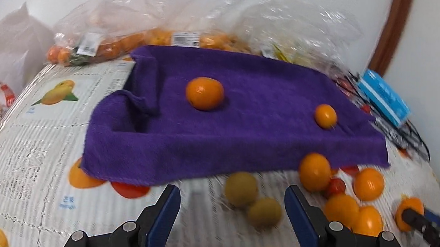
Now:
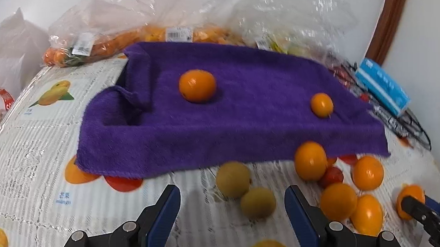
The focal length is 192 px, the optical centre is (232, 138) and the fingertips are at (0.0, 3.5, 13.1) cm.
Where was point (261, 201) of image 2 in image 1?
[267, 211]
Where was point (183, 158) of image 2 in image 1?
[192, 167]
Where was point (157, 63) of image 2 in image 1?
[164, 68]
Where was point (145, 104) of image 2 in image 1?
[152, 109]
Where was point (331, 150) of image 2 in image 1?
[334, 162]
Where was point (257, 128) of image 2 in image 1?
[264, 139]
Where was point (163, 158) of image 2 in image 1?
[172, 166]
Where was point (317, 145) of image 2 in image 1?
[321, 156]
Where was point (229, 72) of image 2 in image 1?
[235, 80]
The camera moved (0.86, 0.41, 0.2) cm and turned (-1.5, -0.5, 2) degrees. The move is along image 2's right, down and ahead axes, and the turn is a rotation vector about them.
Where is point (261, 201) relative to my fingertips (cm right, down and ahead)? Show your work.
In image 1: (267, 211)
Lens distortion: too large to triangulate
Depth ≈ 12.7 cm
Right of the camera ≈ 2.0 cm
Down from the camera ≈ 4.3 cm
Offset = (right, down, depth) - fingertips = (2.0, 4.3, 12.7) - (0.0, 3.5, 13.1) = (2.0, 0.8, -0.4) cm
Would closing now pinch that exact spot? maybe
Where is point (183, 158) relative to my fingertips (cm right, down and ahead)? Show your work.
In image 1: (192, 167)
Lens distortion: small
Corrected for the turn = (192, 167) rotated by (1.5, 0.5, -2) degrees = (195, 163)
Shift in x = 195 - 183 = 12 px
Pixels from centre = 195 - 232 = -37 px
Depth = (focal length · move right - pixels from centre · move ahead) / shift = (192 · 0.86 - (-37) · 0.2) / 12 = (165.12 - (-7.4)) / 12 = 172.52 / 12 = 14.4 cm
Right of the camera = (x - centre x) · depth / focal length = (183 - 232) · 14.4 / 192 = -3.7 cm
Down from the camera = (y - centre y) · depth / focal length = (158 - 138) · 14.4 / 192 = 1.5 cm
Offset = (right, down, depth) - fingertips = (-3.7, 1.5, 14.4) - (0.0, 3.5, 13.1) = (-3.7, -2.0, 1.3) cm
Would closing now pinch that exact spot? no
